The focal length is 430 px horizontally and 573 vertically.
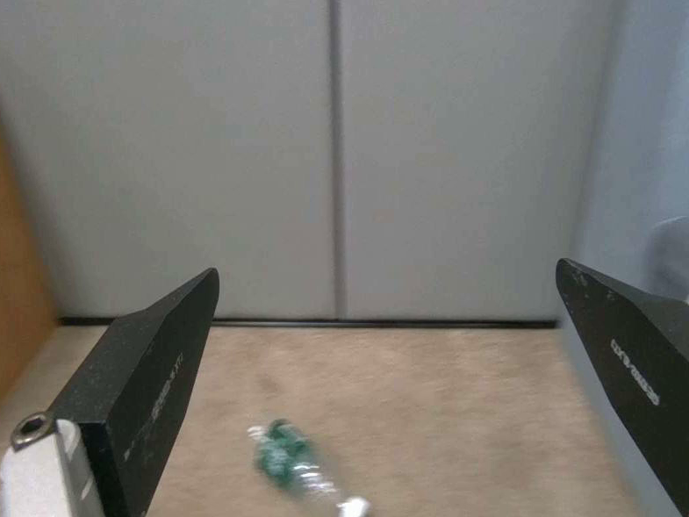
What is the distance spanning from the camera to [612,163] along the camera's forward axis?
0.603 meters

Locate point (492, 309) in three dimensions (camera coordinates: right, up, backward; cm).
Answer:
(27.2, -7.0, -77.5)

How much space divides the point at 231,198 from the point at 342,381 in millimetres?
294

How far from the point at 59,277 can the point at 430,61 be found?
2.373ft

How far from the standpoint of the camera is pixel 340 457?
1.969 feet

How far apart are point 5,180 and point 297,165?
19.27 inches

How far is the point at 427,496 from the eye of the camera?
0.556m

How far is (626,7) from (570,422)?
0.448 metres

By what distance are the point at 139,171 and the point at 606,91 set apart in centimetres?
73.4

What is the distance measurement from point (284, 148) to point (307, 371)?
0.279 metres

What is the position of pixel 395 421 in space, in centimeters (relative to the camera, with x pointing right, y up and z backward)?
(7.8, -18.7, -64.6)

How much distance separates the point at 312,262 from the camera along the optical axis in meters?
0.748

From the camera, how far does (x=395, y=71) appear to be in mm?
633

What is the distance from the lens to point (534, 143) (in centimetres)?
65.6

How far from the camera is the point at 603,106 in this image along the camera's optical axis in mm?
625

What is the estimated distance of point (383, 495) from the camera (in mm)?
559

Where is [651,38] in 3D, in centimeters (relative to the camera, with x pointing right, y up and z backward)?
(37.8, 20.3, -51.8)

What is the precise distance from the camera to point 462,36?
0.610 metres
